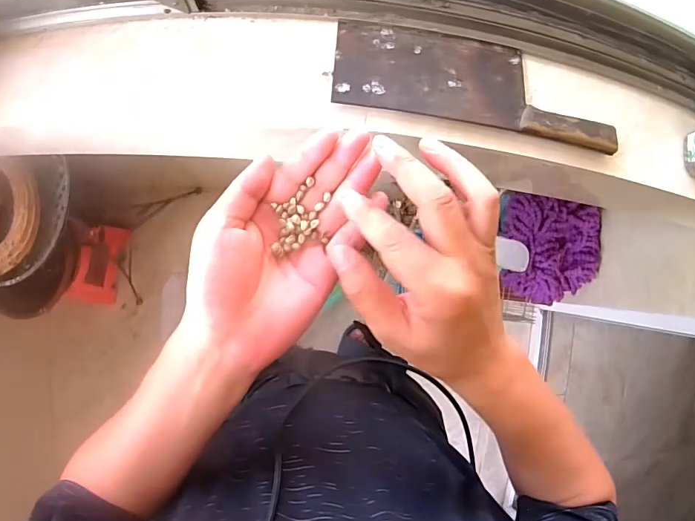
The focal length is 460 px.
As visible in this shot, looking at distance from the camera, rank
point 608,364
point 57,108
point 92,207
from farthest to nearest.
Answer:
point 608,364 > point 92,207 > point 57,108

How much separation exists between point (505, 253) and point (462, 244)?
71.8 cm

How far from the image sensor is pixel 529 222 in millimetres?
889

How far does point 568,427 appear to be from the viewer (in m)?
0.314

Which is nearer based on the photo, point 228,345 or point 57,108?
point 228,345

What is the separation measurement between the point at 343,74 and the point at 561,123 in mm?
220

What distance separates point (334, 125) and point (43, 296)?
42.10 inches

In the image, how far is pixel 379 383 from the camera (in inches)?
18.68

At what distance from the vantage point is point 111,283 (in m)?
1.377

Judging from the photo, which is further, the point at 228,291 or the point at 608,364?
the point at 608,364

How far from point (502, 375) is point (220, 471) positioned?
0.221 meters

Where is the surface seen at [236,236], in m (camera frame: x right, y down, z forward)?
(-0.067, -0.015, 0.271)

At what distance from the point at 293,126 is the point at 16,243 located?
61.0 centimetres

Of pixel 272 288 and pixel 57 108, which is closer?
pixel 272 288

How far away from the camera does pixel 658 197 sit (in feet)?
2.312

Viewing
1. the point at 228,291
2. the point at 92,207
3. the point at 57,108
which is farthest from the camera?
the point at 92,207

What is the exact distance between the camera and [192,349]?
0.269 m

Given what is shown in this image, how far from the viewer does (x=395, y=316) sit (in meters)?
0.274

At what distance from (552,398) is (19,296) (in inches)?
49.29

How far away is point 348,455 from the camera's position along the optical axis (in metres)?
0.333

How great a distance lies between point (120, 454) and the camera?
0.907 feet

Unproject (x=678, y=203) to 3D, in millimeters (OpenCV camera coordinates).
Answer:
(592, -109, 647)

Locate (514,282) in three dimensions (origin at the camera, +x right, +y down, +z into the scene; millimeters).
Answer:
(366, 45, 944)
